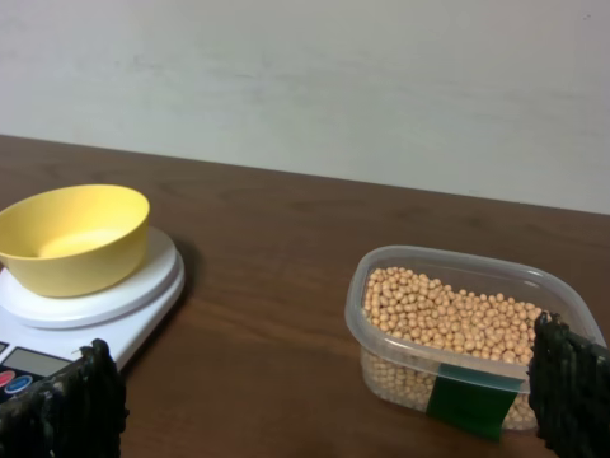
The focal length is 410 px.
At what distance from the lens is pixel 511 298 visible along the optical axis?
310 millimetres

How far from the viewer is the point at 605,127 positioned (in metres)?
0.51

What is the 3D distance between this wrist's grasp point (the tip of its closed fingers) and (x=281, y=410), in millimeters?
208

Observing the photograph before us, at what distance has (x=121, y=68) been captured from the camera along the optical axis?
631mm

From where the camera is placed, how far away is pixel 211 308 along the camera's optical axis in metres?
0.37

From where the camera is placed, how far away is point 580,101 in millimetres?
500

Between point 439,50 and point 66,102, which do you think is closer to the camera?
point 439,50

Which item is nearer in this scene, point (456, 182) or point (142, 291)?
point (142, 291)

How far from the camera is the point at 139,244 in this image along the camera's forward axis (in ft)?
1.10

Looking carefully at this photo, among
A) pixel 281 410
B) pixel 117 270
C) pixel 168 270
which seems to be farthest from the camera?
pixel 168 270

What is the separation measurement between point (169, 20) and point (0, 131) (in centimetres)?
41.8

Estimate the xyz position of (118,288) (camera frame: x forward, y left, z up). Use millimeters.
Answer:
(328, 147, -47)

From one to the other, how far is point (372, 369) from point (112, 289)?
208 millimetres

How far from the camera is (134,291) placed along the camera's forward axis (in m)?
0.33

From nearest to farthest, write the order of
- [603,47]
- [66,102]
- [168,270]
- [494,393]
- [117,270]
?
1. [494,393]
2. [117,270]
3. [168,270]
4. [603,47]
5. [66,102]

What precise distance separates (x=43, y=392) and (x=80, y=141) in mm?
749

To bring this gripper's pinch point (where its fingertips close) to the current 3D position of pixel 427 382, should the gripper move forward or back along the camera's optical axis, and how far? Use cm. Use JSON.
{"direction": "forward", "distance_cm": 16.0}

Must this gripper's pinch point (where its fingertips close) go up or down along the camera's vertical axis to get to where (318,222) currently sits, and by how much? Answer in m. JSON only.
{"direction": "up", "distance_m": 0.043}

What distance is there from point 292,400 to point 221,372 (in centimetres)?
5.9

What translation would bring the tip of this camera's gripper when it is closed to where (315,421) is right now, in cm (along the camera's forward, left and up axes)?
(18.0, -0.6, -9.4)

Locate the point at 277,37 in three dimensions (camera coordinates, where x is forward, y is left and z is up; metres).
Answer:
(0.552, 0.037, 0.258)

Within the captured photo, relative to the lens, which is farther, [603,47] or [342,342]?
[603,47]

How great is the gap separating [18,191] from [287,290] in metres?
0.42

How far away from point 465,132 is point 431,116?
0.05 metres

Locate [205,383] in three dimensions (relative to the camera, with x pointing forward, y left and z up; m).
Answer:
(0.299, 0.072, -0.112)

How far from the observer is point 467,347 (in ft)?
0.88

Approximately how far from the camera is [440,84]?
1.739 feet
